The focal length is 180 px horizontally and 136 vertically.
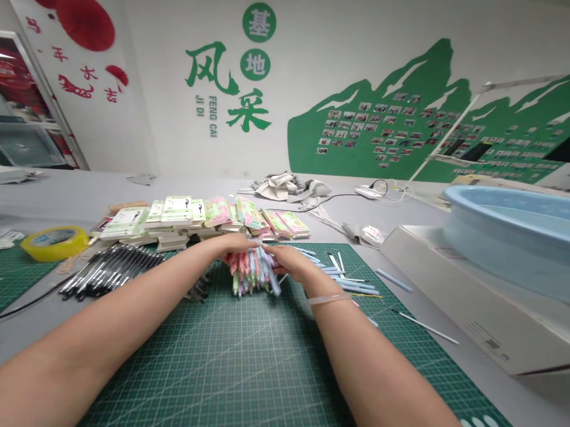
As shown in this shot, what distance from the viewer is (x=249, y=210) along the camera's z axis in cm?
61.9

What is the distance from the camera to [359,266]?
53.8 cm

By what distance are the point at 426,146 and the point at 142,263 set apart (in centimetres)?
464.6

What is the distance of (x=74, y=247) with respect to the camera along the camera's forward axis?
38.7 cm

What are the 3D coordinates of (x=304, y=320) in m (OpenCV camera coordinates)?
(0.035, 0.264, 0.353)

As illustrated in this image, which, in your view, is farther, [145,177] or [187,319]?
[145,177]

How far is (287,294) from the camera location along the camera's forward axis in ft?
1.318

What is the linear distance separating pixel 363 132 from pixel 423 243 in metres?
3.289

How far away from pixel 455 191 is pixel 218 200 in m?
0.637

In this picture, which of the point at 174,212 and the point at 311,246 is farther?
the point at 311,246

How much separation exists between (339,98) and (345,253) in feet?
9.741

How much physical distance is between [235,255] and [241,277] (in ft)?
0.206

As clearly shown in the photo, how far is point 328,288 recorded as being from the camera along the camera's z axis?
311 millimetres

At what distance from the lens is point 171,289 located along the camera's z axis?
228 millimetres

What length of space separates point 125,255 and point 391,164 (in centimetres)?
430.2

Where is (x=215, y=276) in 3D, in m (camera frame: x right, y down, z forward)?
(-0.162, 0.192, 0.407)

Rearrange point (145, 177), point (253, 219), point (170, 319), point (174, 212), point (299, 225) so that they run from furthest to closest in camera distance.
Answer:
point (145, 177)
point (299, 225)
point (253, 219)
point (174, 212)
point (170, 319)

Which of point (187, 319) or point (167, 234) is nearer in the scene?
point (187, 319)

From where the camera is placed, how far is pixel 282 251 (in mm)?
370

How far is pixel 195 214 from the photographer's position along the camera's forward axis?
0.506m

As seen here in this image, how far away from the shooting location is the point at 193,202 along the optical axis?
581 mm

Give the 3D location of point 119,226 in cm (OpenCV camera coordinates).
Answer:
(-47.1, 4.9, 45.9)

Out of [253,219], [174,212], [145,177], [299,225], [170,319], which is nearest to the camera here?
[170,319]
